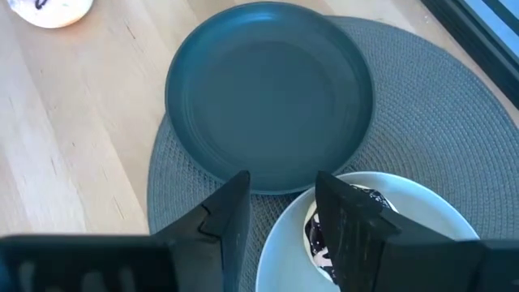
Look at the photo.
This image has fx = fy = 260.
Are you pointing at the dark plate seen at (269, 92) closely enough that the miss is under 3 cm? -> yes
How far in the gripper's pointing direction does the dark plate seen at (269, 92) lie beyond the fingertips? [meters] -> 0.177 m
